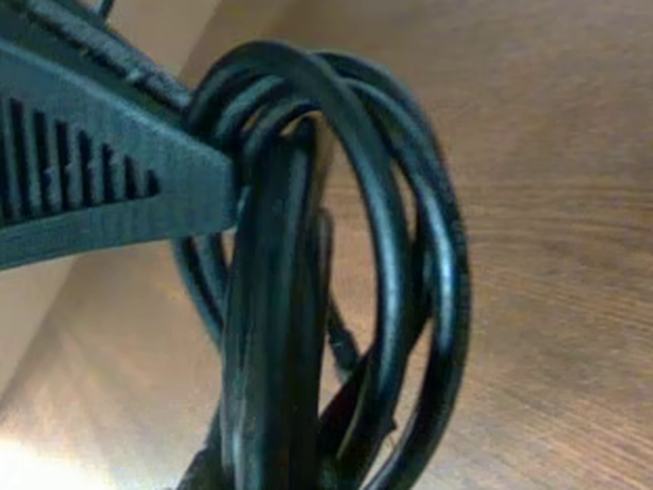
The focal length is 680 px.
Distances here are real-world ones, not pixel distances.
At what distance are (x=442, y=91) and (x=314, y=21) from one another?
25.6 centimetres

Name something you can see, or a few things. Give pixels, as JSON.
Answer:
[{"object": "cables", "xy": [342, 220]}]

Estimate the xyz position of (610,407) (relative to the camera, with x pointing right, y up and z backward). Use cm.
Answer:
(10.4, -6.0, -25.6)

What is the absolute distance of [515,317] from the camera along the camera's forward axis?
1.007ft

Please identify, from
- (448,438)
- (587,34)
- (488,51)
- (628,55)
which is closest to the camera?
(448,438)

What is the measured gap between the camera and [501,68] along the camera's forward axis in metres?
0.399

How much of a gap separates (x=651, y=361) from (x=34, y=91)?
227mm

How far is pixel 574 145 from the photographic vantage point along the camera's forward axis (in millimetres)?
329

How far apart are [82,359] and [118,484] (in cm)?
21.9

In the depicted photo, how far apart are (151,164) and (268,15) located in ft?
2.208

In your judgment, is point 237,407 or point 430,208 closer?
point 237,407

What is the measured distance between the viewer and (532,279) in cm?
31.1

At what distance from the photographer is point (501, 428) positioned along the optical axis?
0.286 metres

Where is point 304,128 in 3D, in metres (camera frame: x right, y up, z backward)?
(-0.004, 0.018, -0.107)

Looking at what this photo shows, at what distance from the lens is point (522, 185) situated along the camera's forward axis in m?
0.343

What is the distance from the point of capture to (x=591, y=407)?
0.262 metres

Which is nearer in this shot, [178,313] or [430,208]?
[430,208]

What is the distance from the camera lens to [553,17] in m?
0.387
